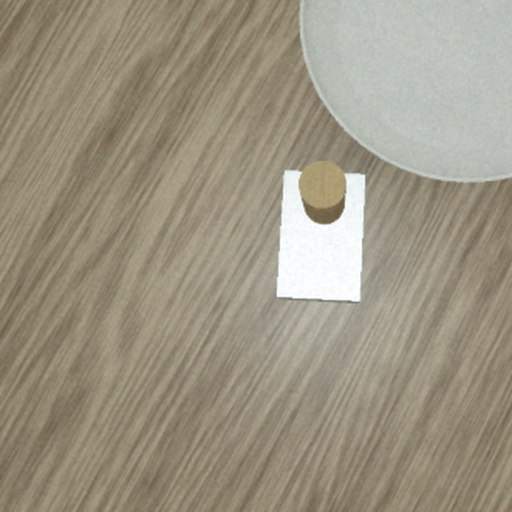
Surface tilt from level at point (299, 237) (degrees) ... 0°
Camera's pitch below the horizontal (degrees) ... 83°
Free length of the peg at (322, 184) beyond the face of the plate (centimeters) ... 6.1 centimeters
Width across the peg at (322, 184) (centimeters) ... 2.2 centimeters
